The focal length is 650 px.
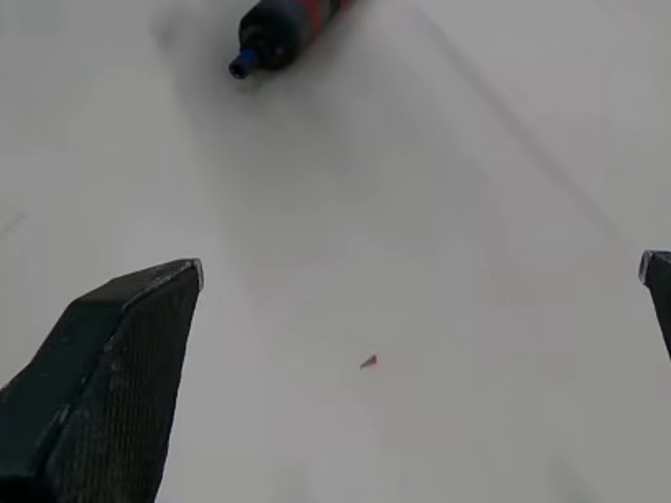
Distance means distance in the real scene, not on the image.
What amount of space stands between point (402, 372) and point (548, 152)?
0.139 metres

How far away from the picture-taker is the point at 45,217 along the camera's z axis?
0.848 ft

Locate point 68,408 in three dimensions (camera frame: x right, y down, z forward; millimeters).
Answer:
(-25, 15, 62)

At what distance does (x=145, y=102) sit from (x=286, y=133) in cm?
7.0

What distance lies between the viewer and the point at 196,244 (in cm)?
25.1

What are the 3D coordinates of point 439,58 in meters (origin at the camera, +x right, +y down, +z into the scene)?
(0.056, -0.103, 0.339)

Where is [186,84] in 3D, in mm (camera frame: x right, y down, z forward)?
(-73, -82, 316)

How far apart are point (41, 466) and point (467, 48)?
332 millimetres

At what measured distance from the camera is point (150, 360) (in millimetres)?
81

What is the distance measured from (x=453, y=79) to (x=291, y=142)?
0.314 feet

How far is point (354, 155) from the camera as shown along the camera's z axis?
28.7cm

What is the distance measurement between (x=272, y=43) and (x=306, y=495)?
20.8 cm

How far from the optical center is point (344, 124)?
0.986 feet

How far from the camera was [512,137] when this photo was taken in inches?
11.75

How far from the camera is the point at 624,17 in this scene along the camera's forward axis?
0.380 m

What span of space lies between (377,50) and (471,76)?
0.052m

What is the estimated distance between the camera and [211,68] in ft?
1.066

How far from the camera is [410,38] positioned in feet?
1.151
